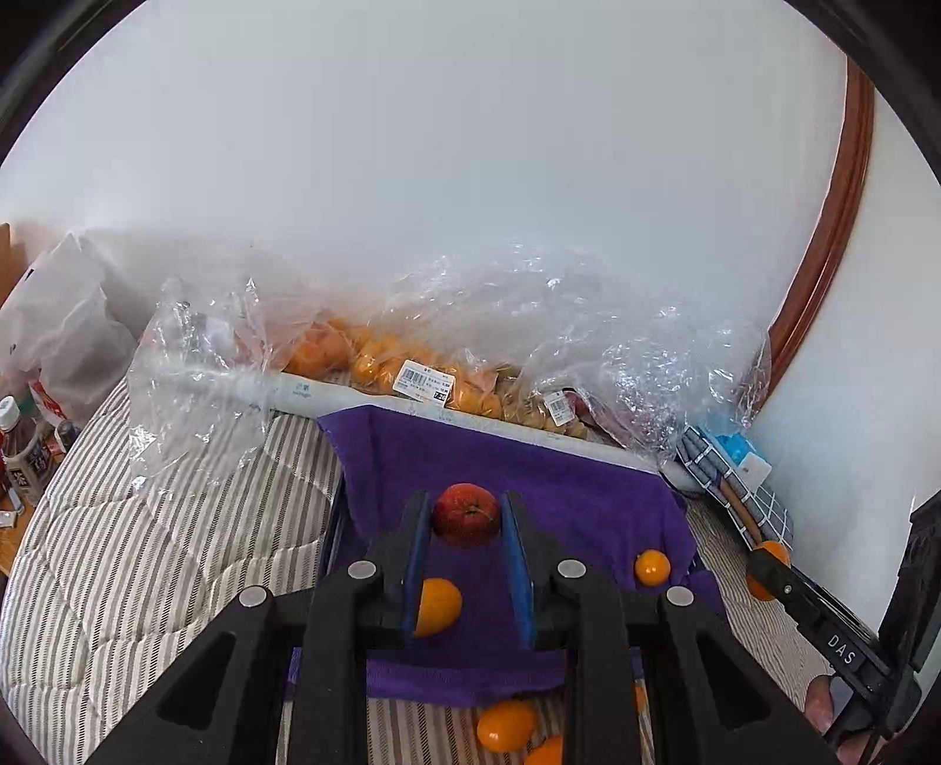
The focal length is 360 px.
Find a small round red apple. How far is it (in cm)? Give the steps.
Position in the image: (466, 515)
Endpoints: (466, 483), (466, 548)
Apparent size = 548 - 483 = 65 px
True size ≈ 2.1 cm
Depth = focal length · true size / apparent size = 360 · 2.1 / 65 = 11.6 cm
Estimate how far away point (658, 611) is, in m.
0.064
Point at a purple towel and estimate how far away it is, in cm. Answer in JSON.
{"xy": [565, 501], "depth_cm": 32.5}
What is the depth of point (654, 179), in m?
0.353
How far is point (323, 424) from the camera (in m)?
0.259
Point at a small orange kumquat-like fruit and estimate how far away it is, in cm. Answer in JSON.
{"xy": [651, 568], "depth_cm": 26.2}
